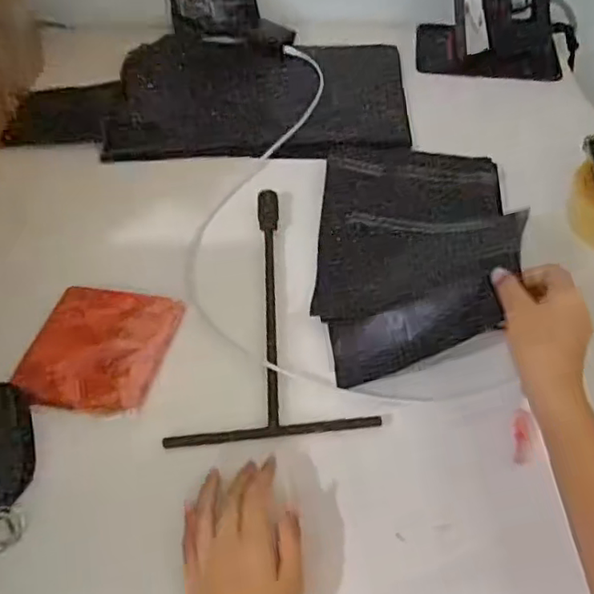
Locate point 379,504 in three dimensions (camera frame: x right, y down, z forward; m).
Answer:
(0.067, 0.164, 0.483)

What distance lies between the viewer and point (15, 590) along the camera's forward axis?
18.43 inches

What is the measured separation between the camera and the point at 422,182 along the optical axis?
710 millimetres

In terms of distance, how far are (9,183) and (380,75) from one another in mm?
512

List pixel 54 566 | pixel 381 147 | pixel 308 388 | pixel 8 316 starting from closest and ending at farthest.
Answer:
pixel 54 566 → pixel 308 388 → pixel 8 316 → pixel 381 147

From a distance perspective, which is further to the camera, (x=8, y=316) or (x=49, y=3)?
(x=49, y=3)

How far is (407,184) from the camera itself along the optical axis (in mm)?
710

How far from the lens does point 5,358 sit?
2.097 ft

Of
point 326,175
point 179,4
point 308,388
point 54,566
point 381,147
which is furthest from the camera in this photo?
point 179,4

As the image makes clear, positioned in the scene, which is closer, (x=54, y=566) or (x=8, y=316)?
(x=54, y=566)

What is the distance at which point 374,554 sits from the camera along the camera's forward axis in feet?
1.503

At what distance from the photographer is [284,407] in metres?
0.539

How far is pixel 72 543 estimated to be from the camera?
0.492 m

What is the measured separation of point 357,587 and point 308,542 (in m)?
0.049

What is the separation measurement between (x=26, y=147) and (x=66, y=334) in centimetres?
30.8

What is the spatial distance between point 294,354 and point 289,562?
0.191m

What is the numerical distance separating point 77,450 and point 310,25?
800mm

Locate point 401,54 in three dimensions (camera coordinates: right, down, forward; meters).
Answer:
(0.159, -0.368, 0.894)

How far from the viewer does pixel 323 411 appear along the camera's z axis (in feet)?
1.765

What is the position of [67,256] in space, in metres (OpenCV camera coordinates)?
(-0.236, -0.043, 0.670)

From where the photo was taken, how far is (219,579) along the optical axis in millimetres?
411

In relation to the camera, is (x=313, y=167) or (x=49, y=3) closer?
(x=313, y=167)

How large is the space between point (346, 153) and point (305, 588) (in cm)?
52.3
